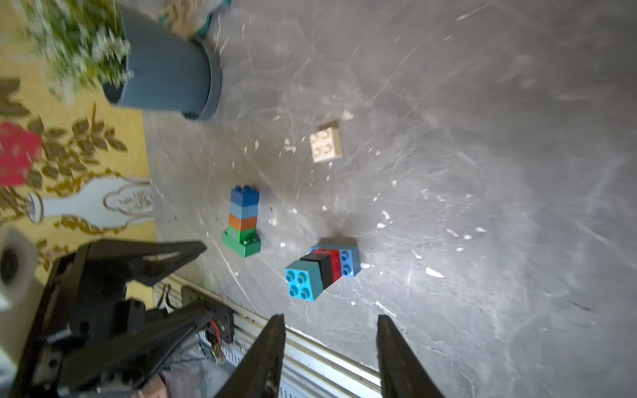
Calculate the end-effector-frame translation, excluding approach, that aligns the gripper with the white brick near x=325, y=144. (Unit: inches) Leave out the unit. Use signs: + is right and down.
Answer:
-0.1, -0.9
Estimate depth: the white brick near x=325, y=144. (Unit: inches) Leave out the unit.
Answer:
10.6
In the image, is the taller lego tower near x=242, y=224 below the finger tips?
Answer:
no
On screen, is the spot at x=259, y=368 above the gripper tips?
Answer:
no
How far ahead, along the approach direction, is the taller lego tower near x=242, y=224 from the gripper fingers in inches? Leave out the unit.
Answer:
9.6
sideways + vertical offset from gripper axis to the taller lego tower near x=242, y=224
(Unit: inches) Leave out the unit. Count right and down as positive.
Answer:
-5.4, 4.2
